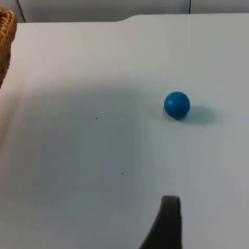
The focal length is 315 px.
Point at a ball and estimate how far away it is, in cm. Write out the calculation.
Location: (177, 104)
Edge pixels: (164, 98), (189, 111)
Apparent size = √((189 − 164)² + (111 − 98)²) = 28 px
True size ≈ 4.3 cm
Distance from the camera = focal length × true size ÷ apparent size = 315 × 4.3 ÷ 28 = 48.4 cm
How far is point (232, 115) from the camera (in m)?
0.530
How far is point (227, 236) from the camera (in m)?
0.395
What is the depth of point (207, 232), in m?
0.399
